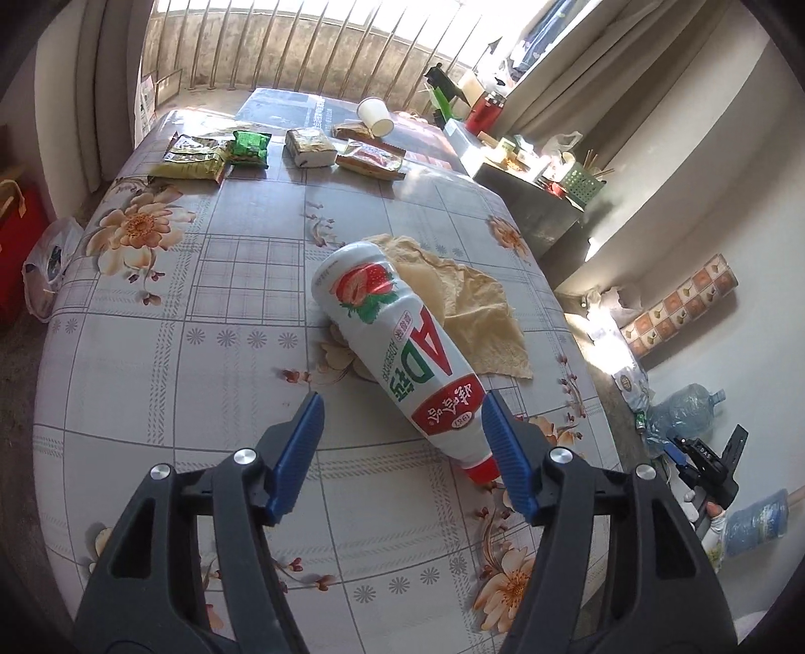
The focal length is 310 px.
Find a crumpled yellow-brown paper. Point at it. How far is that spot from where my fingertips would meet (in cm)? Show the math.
Where the fingertips would meet: pixel (404, 400), depth ≈ 13.1 cm
Crumpled yellow-brown paper: pixel (478, 312), depth ≈ 29.5 cm
Ahead = object depth - fingertip depth = 29.5 - 13.1 = 16.4 cm
Right of the fingertips ≈ 7.2 cm
Down from the fingertips ≈ -4.1 cm
Straight-line distance = √(ahead² + right² + down²) = √(16.4² + 7.2² + (-4.1)²) = 18.4 cm
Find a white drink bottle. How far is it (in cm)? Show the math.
Pixel: (398, 347)
Opposite edges: (384, 390), (450, 337)
Apparent span = √((450 - 384)² + (390 - 337)²) = 85 px
Real span ≈ 5.7 cm
Depth = focal length × real span / apparent span = 310 × 5.7 / 85 = 20.8 cm
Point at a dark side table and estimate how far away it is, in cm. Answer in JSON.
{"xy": [534, 201], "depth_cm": 98.1}
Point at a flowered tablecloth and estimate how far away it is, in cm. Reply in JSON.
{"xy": [202, 322], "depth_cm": 20.0}
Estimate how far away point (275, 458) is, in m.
0.075
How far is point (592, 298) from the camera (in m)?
1.416
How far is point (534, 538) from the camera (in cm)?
20.6
